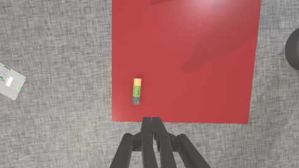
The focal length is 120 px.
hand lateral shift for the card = 29 cm to the left
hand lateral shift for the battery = 2 cm to the left
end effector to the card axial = 10 cm
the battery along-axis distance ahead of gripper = 9 cm
